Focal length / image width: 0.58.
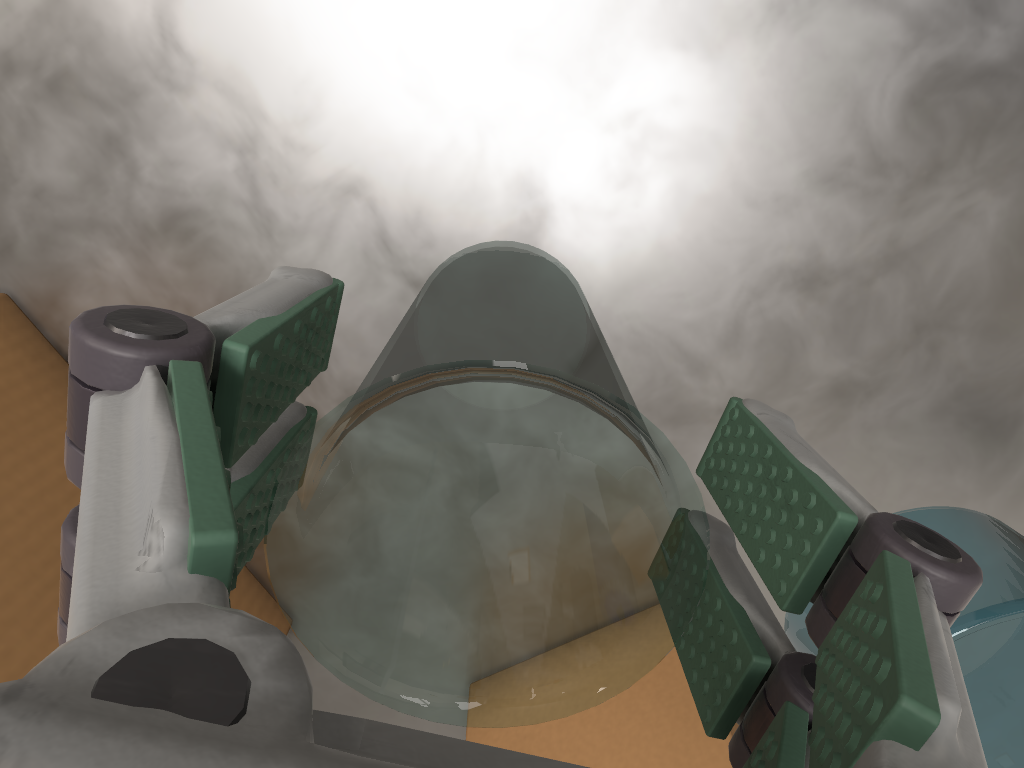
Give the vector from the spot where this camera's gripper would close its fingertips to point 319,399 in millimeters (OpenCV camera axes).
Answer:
(-137, -6, 304)

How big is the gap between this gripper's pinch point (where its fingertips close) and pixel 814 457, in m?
0.058

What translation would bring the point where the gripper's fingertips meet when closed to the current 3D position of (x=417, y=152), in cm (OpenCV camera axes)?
(-5.8, -15.9, 24.4)

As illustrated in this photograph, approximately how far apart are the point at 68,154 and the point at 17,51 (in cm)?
5.8

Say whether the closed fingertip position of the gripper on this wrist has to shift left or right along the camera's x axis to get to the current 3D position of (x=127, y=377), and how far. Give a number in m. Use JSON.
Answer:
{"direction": "left", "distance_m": 0.045}

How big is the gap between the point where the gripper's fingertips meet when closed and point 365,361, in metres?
0.312

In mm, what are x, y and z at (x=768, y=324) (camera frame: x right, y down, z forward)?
(175, -41, 413)

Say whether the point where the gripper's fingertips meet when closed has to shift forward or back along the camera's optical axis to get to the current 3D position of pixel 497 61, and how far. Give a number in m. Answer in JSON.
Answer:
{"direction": "forward", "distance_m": 0.226}

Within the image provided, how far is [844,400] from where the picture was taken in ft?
1.422

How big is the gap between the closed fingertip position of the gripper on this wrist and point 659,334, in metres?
0.309

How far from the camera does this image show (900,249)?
15.53 inches

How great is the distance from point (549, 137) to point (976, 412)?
0.364 meters

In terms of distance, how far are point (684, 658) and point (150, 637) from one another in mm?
111

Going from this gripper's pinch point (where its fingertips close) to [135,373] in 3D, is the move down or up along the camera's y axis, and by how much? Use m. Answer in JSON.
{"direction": "up", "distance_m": 0.018}

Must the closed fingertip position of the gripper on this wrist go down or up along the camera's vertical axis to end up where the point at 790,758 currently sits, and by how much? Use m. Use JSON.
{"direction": "down", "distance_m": 0.036}

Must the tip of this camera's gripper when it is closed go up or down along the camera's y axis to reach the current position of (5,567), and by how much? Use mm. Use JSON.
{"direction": "down", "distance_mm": 81}

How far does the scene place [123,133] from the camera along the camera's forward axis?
36.7cm

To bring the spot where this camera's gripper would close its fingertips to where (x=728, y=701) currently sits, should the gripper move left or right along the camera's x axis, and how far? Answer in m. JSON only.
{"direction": "right", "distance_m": 0.038}

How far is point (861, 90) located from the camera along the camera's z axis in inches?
14.17

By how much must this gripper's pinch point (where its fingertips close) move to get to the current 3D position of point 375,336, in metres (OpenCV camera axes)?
(-0.093, -0.049, 0.287)
